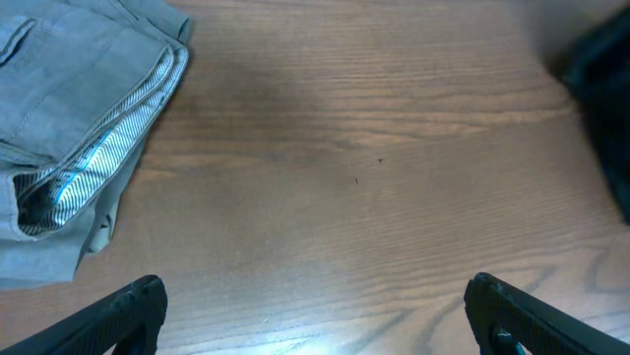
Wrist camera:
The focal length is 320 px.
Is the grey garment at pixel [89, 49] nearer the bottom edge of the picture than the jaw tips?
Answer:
no
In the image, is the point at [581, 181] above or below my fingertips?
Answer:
above
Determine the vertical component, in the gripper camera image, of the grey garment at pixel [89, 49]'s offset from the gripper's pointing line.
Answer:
up: 5.2 centimeters
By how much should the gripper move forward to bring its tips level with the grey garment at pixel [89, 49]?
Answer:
20.9 centimeters
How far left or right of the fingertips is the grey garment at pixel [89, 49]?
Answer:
left: 18.8 centimeters
